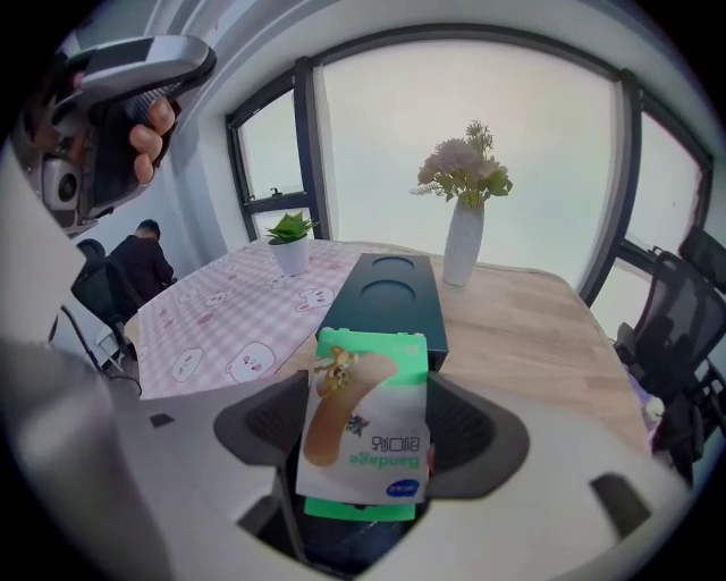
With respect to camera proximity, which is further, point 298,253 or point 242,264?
point 242,264

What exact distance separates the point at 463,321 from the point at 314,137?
116.5 centimetres

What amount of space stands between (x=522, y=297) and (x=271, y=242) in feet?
2.151

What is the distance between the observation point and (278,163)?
1.023m

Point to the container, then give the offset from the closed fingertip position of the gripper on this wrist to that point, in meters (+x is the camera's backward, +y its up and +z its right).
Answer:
(391,299), offset (-0.136, 0.039, 0.042)

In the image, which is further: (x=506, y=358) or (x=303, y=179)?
(x=303, y=179)

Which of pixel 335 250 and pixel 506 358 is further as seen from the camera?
pixel 335 250

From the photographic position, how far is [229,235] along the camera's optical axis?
1.286 meters

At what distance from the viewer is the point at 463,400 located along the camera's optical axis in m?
0.054

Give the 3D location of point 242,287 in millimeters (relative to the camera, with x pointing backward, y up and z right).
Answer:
(-424, 5, -356)

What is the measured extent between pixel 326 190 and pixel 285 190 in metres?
0.412

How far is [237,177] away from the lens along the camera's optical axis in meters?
1.168

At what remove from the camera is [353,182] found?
0.929 m

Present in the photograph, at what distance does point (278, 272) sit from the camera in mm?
484

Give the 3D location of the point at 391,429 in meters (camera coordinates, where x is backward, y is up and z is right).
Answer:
(-0.074, -0.073, 0.013)

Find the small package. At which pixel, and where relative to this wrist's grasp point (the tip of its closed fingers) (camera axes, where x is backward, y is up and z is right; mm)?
(365, 421), offset (30, -16, 6)

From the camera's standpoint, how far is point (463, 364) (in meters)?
0.217

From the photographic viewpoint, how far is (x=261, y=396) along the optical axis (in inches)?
2.03

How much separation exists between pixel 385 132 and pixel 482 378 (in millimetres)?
1064
